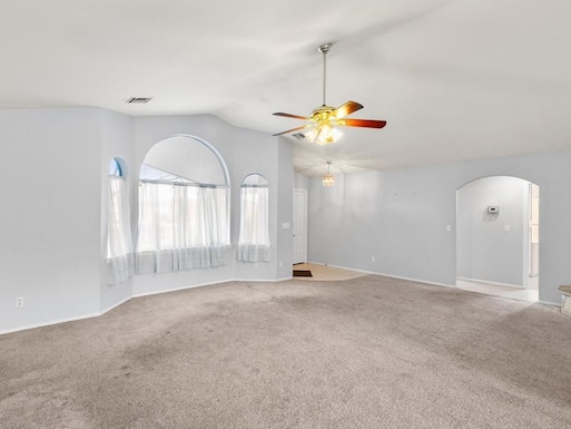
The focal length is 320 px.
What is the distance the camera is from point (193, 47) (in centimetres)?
274

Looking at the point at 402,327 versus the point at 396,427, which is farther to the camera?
the point at 402,327

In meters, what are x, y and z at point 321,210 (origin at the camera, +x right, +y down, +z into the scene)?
(0.99, -0.12, 9.17)

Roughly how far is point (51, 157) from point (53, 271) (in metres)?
1.40

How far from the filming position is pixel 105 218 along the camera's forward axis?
14.1ft

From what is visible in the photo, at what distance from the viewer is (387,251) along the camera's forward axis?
761 centimetres

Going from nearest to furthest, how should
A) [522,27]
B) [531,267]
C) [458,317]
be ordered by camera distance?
[522,27], [458,317], [531,267]

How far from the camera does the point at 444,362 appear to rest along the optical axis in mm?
3092

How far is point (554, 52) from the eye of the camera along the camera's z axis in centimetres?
306

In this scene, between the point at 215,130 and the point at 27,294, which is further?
the point at 215,130

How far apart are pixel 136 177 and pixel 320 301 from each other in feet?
11.6

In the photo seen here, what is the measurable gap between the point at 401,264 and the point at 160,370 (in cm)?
585

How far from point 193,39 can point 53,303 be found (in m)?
3.52

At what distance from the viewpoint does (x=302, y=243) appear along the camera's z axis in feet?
31.0

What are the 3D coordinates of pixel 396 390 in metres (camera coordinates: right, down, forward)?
(0.87, 1.38, 2.58)

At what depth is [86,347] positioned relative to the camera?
10.5ft

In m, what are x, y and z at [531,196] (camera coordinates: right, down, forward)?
(4.88, -0.35, 6.73)

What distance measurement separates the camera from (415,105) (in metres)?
4.48

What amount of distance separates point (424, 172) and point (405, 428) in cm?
579

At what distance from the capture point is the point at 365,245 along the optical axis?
8.06 meters

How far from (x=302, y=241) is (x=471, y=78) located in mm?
6419

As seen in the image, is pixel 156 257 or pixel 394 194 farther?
pixel 394 194

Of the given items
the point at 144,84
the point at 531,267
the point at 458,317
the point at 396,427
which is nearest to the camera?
the point at 396,427
